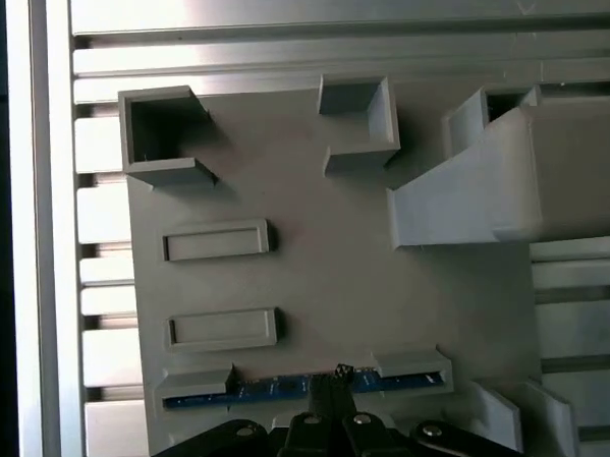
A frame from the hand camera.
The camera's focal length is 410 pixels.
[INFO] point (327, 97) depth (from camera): 7.8 inches
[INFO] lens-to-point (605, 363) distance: 9.0 inches
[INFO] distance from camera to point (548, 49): 9.2 inches
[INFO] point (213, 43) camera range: 9.1 inches
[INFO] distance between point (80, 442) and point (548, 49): 13.7 inches
